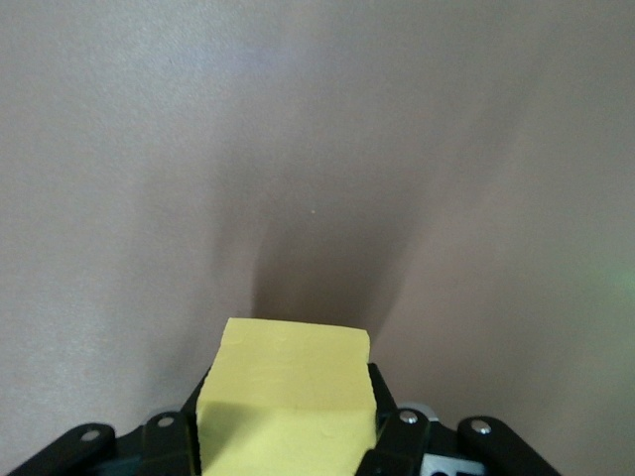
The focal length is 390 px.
1. Which sits closer to the camera, the surface at (535, 427) or the surface at (427, 420), in this frame? Reply in plain English.
Looking at the surface at (535, 427) and the surface at (427, 420), what sits nearer the lens is the surface at (427, 420).
2. Estimate the camera's range to the surface at (180, 434). Use centimeters. Reply in plain English.
Along the camera's viewing axis, the surface at (180, 434) is 10.6 cm out.
3. Does the surface at (61, 99) or the surface at (481, 263) sit farther from the camera? Reply in plain English.
Given the surface at (61, 99) and the surface at (481, 263), the farther one from the lens is the surface at (481, 263).
